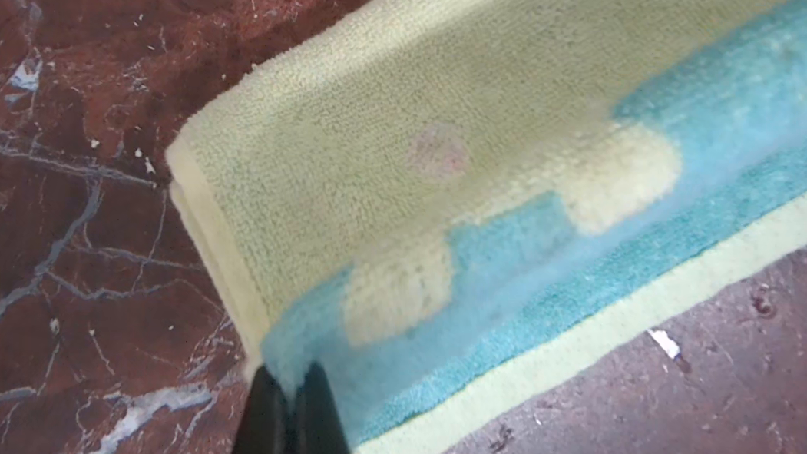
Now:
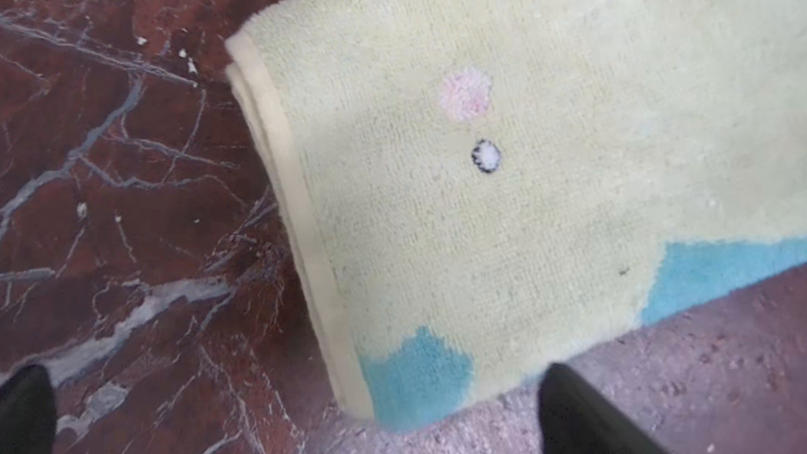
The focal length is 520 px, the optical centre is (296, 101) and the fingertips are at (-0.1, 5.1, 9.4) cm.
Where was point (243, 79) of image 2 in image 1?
[181, 194]
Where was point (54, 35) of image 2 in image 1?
[5, 146]
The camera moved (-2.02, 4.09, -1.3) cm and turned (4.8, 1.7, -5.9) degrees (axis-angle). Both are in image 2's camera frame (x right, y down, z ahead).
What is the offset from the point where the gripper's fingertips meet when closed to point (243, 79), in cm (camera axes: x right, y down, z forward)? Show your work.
Match in image 1: (181, 194)
Lens distortion: small
Without the rotation = (181, 194) rotated by (-4.8, -1.7, 5.9) degrees = (151, 227)
Disparity in y = 227 - 79 = 148 px
Pixels from centre = 227 - 101 = 126 px
Depth = (focal length * move down - pixels from centre * move ahead) / disparity = (520 * 4.09 - 126 * (-1.3)) / 148 = (2126.8 - (-163.8)) / 148 = 2290.6 / 148 = 15.5 cm
Right of the camera = (x - centre x) * depth / focal length = (243 - 296) * 15.5 / 520 = -1.6 cm
Down from the camera = (y - centre y) * depth / focal length = (79 - 101) * 15.5 / 520 = -0.7 cm
From the fingertips = (right, down, depth) - fingertips = (-1.6, -0.7, 15.5) - (-0.1, 5.1, 9.4) = (-1.5, -5.8, 6.1) cm
Would the fingertips close on that exact spot? no
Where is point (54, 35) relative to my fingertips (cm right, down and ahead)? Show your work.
Match in image 1: (5, 146)
Lens distortion: small
Without the rotation = (5, 146) rotated by (-4.8, -1.7, 5.9) degrees = (-24, 159)
Disparity in y = 159 - 35 = 124 px
Pixels from centre = 159 - 101 = 58 px
Depth = (focal length * move down - pixels from centre * move ahead) / disparity = (520 * 4.09 - 58 * (-1.3)) / 124 = (2126.8 - (-75.4)) / 124 = 2202.2 / 124 = 17.8 cm
Right of the camera ≈ -8.3 cm
Down from the camera ≈ -2.1 cm
From the fingertips = (right, down, depth) - fingertips = (-8.3, -2.1, 17.8) - (-0.1, 5.1, 9.4) = (-8.2, -7.2, 8.4) cm
Would the fingertips close on that exact spot? no
